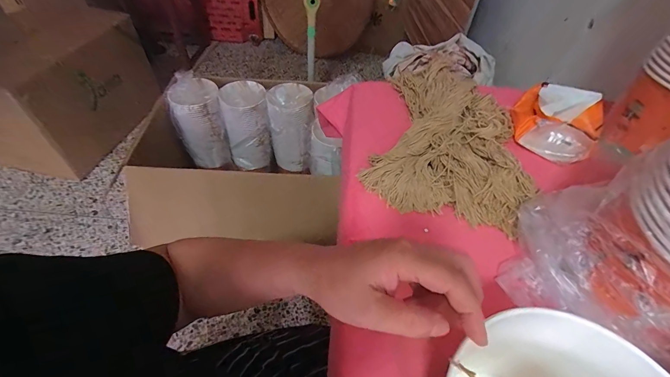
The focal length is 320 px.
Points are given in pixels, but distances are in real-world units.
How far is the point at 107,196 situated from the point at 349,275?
4.932 feet

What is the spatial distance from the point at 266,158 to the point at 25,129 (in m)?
0.956

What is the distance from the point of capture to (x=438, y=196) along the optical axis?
440 mm

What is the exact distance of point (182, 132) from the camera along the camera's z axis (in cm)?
118.2

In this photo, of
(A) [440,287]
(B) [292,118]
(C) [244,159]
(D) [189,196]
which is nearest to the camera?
(A) [440,287]

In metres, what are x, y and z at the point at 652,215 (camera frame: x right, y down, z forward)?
(0.269, 0.023, 0.268)

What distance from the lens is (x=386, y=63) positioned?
126.6cm

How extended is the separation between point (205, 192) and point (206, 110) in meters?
0.311

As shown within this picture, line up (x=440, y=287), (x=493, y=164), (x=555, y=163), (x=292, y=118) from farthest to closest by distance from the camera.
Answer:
(x=292, y=118)
(x=555, y=163)
(x=493, y=164)
(x=440, y=287)

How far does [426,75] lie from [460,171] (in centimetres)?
24.4

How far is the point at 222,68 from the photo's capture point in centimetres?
219.5

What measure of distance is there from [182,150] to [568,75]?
1.357 meters

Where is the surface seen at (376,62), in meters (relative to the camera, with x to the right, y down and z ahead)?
(0.291, -0.888, 2.231)

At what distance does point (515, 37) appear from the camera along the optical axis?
131.5 cm

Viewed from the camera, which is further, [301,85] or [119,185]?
[119,185]

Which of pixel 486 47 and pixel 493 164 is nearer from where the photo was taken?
pixel 493 164

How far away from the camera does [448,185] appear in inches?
17.52

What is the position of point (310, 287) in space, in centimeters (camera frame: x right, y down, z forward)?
(-1.8, 7.2, 23.0)

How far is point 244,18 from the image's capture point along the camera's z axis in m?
2.391

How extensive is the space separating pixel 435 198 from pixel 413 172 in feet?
0.157

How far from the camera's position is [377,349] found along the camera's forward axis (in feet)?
1.108

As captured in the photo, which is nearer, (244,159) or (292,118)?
(292,118)

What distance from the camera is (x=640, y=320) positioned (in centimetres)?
30.1
